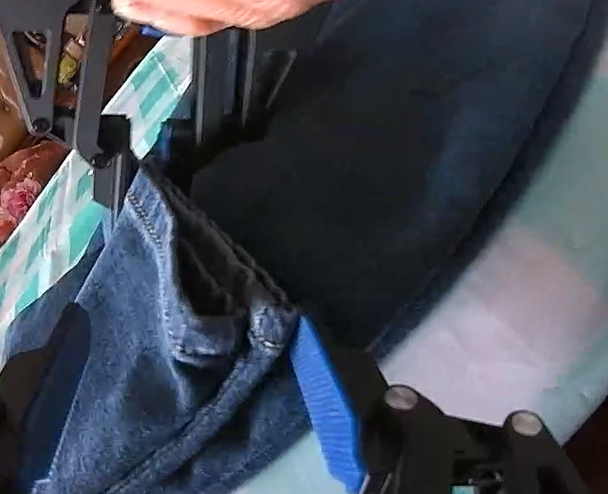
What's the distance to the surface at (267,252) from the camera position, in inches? 6.0 inches.
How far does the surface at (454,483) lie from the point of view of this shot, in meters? 0.070 meters.
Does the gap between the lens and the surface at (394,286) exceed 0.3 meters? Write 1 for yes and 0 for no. 0
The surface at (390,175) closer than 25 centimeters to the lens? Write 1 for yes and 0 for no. 1
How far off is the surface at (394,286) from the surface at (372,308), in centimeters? 0.9 centimeters.
